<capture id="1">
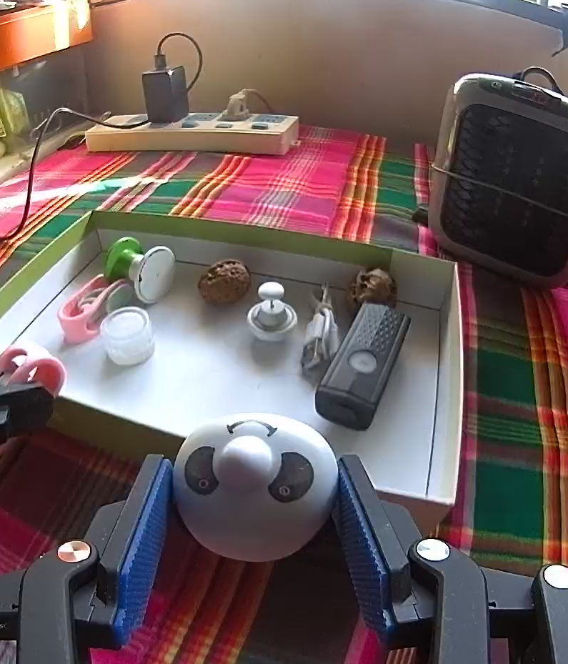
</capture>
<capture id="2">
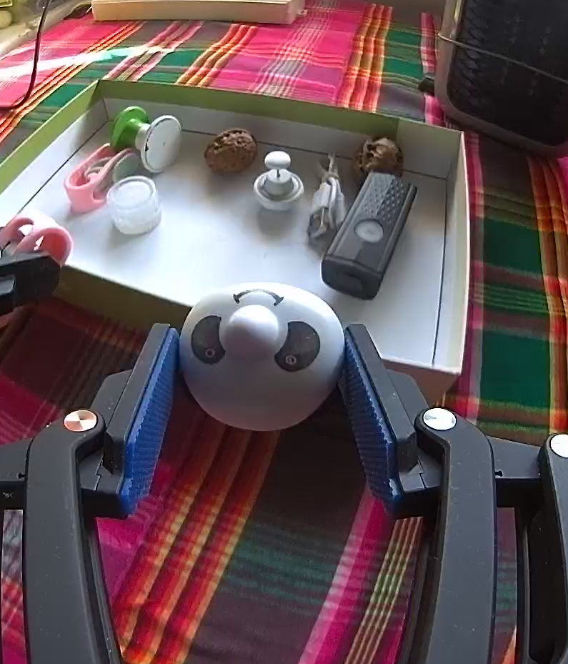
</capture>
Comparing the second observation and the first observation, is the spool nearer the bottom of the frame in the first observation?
yes

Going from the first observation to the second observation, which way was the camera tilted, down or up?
down

